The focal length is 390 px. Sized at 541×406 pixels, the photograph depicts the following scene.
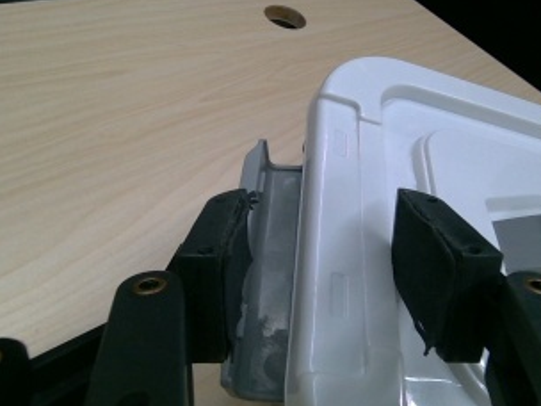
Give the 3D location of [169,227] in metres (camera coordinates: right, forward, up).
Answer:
(-0.063, 0.248, -0.015)

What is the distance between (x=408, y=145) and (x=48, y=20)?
0.343 metres

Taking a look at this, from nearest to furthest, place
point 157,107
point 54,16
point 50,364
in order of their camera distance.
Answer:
point 50,364, point 157,107, point 54,16

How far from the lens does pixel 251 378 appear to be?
0.318ft

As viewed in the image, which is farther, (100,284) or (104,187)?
(104,187)

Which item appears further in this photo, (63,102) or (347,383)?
(63,102)

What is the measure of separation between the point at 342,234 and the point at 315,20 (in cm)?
42.8

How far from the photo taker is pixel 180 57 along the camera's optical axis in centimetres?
35.3

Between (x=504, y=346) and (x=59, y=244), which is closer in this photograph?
(x=504, y=346)

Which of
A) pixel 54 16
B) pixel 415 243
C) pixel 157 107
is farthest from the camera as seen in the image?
pixel 54 16

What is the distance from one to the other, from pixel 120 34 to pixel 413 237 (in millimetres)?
354

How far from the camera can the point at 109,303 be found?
0.696 feet

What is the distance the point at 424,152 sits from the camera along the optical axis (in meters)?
0.138

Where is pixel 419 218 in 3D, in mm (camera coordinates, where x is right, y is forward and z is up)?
(33, 83, -3)

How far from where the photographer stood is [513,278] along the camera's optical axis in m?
0.067

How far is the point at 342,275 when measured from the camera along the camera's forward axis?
8.9 centimetres

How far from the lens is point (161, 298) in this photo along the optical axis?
0.067 meters

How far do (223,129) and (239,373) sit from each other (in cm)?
23.9

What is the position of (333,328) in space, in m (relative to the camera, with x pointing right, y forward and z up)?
(0.014, 0.082, -0.027)

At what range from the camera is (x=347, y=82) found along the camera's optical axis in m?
0.146

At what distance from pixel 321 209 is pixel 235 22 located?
0.374m

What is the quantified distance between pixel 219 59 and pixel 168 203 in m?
0.174

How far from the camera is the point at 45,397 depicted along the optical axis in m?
0.061
